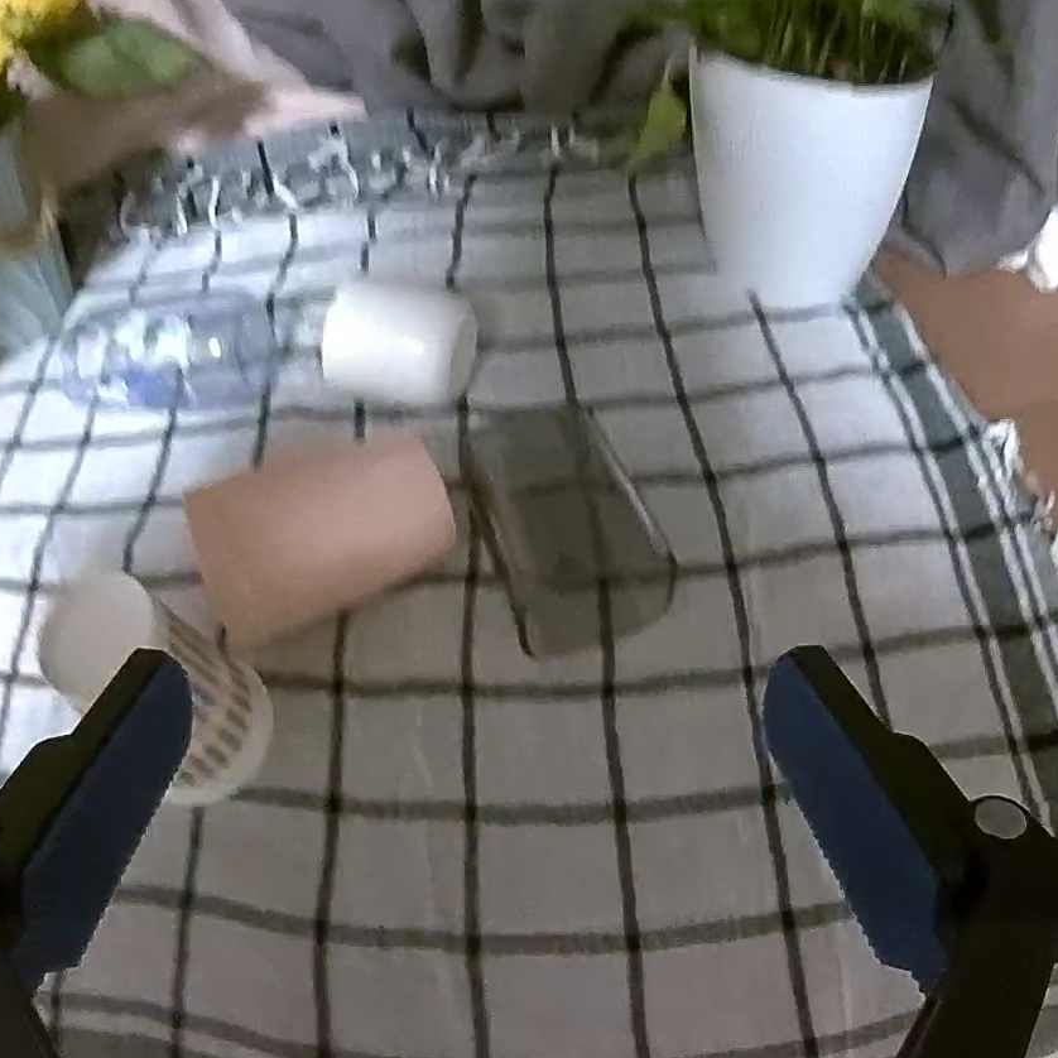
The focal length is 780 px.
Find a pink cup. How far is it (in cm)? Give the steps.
Pixel: (321, 529)
Endpoints: (200, 575), (442, 479)
Span in pixels = sqrt((442 - 200)^2 + (575 - 479)^2) = 260 px
Real span: about 10.5 cm
Distance = focal length * real span / span in pixels = 780 * 10.5 / 260 = 31.5 cm
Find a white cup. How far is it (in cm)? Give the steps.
Pixel: (398, 346)
Endpoints: (390, 404), (406, 286)
Span in pixels = sqrt((406 - 390)^2 + (404 - 286)^2) = 119 px
Real span: about 6.0 cm
Distance = focal length * real span / span in pixels = 780 * 6.0 / 119 = 39.3 cm
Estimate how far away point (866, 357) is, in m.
0.40
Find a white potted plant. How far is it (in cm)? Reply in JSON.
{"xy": [818, 15], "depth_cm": 34.1}
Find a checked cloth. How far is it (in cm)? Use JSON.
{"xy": [503, 904], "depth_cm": 25.1}
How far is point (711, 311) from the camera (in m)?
0.44
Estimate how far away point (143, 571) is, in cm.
36.6
